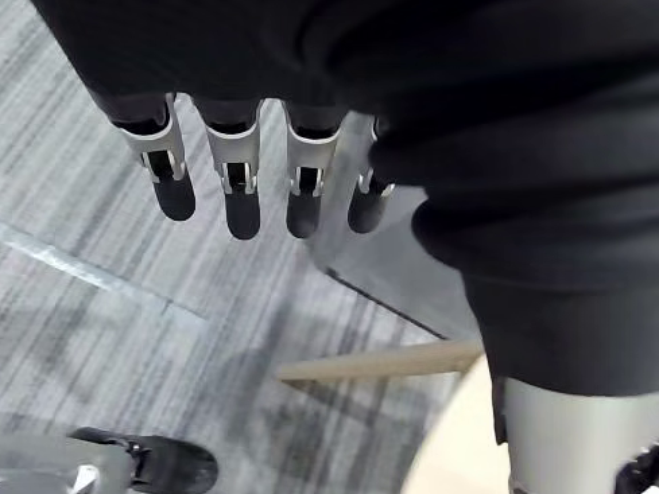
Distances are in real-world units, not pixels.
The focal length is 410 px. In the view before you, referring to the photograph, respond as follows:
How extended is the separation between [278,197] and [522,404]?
2.137ft

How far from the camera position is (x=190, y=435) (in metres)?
0.528

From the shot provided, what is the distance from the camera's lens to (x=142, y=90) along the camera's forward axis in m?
0.090

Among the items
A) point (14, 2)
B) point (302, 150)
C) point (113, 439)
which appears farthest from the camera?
point (14, 2)

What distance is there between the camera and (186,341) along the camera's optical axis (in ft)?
1.856

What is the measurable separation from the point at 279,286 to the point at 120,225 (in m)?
0.244

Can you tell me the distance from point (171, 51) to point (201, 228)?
0.575 metres

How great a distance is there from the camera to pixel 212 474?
0.518 metres

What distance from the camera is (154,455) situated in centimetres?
48.0

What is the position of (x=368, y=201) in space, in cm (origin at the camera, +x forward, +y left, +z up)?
(15.7, -1.5, 1.7)

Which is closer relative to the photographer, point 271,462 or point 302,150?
point 302,150

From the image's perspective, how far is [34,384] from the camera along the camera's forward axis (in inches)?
19.08

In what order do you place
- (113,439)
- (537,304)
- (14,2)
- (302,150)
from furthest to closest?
(14,2)
(113,439)
(302,150)
(537,304)

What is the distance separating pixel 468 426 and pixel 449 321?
1.697 feet

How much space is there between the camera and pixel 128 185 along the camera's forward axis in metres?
0.609

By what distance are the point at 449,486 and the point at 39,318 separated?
0.528 meters

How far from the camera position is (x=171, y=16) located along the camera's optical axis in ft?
0.224

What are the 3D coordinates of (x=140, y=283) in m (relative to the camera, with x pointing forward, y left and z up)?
(0.569, 0.265, -0.052)

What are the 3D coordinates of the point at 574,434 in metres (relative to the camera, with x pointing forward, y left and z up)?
(0.059, -0.037, -0.028)

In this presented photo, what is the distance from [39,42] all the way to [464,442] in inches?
30.25

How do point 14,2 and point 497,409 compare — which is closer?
point 497,409

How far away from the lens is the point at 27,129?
584 millimetres

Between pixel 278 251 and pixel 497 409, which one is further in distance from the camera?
pixel 278 251
